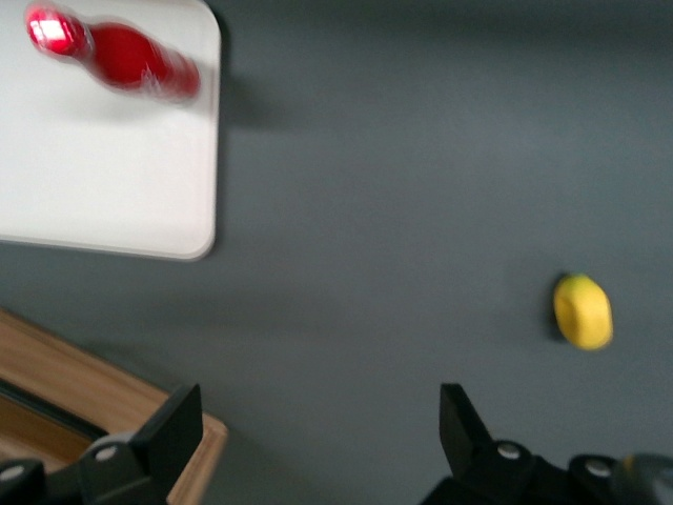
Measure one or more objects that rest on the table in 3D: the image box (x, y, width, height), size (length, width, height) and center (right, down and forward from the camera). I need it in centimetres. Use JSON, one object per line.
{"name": "yellow lemon", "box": [553, 275, 60, 75], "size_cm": [7.6, 4.5, 5.9], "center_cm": [26.1, 6.1, 43.9]}

